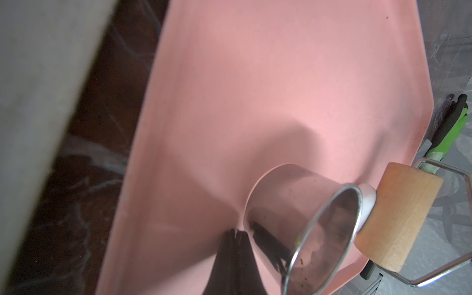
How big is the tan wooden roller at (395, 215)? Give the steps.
Physical span ~ 9.4 cm
Edge pixels: (375, 262), (417, 168)
Span in pixels = sqrt((417 - 375)**2 + (262 - 168)**2) = 103 px
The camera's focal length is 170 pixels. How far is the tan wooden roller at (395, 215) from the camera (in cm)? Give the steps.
Distance from the camera = focal length * physical span / span in pixels = 170 * 9.4 / 103 = 15.5 cm
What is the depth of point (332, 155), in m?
0.14
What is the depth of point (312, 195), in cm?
7.7
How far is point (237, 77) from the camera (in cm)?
7.1
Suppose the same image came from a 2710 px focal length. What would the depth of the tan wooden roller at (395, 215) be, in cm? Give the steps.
Distance from the camera = focal length * physical span / span in pixels = 2710 * 9.4 / 103 = 247.3 cm
